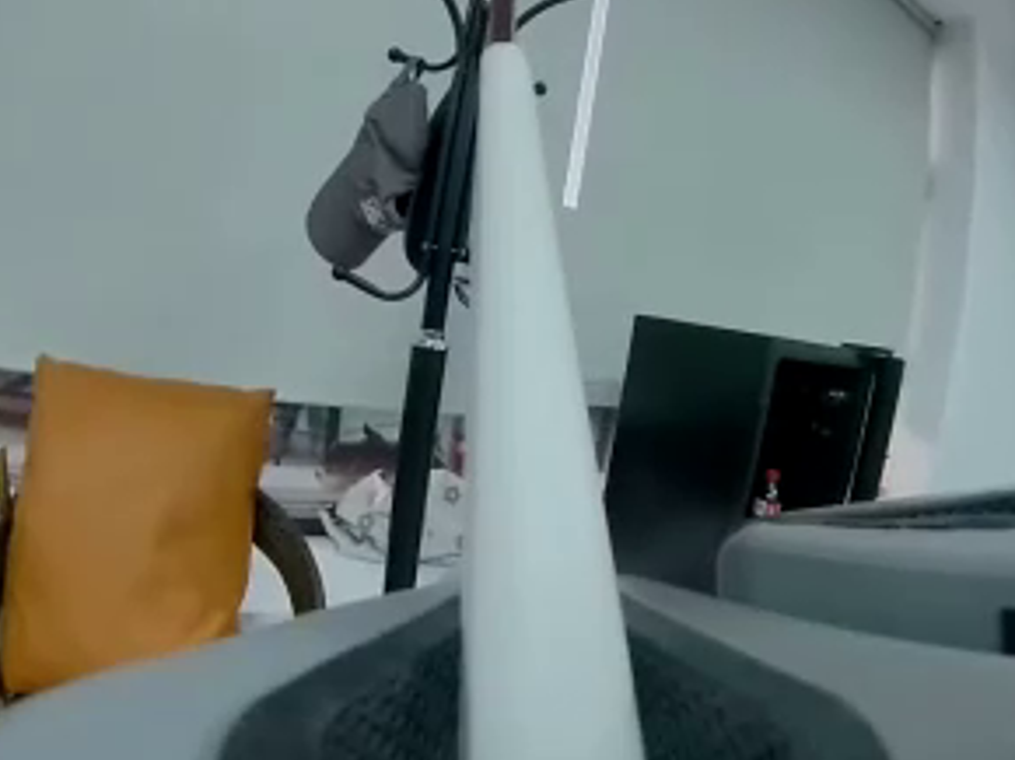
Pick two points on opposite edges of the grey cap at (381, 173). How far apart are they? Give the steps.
True size ≈ 26.2 cm
Edges: (327, 262), (426, 101)
Size in pixels = √((426 − 327)² + (262 − 101)²) = 189 px
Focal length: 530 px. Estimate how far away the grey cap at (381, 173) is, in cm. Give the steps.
Distance = focal length × true size / size in pixels = 530 × 26.2 / 189 = 73.5 cm
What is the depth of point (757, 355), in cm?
83.8
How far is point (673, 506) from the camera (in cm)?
95.0
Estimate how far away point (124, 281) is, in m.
0.866
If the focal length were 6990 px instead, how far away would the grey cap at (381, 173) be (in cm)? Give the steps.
Distance = focal length × true size / size in pixels = 6990 × 26.2 / 189 = 969.0 cm
